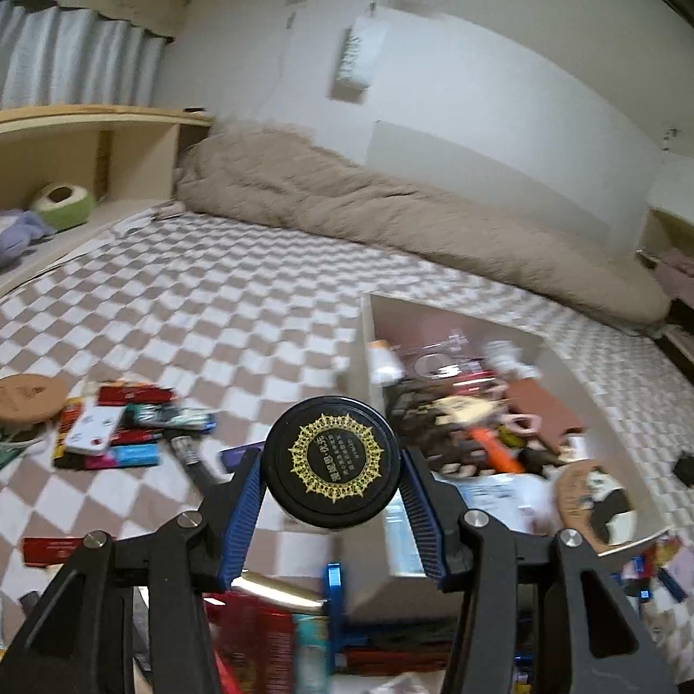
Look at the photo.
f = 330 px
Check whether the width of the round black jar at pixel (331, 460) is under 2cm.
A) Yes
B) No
B) No
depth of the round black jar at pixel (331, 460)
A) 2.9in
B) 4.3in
B) 4.3in
